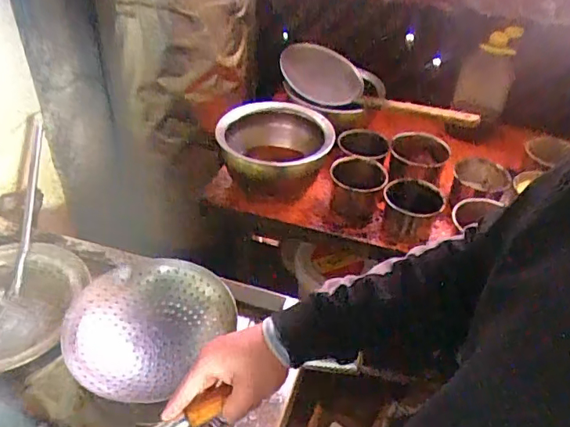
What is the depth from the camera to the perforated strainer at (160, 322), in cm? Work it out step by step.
Edge pixels: (62, 325), (236, 325)
True size across the view ≈ 31.8 cm
Size in the image = 236 - 62 = 174 px
Focal length ≈ 510 px
Distance = focal length * true size / size in the image = 510 * 31.8 / 174 = 93.2 cm
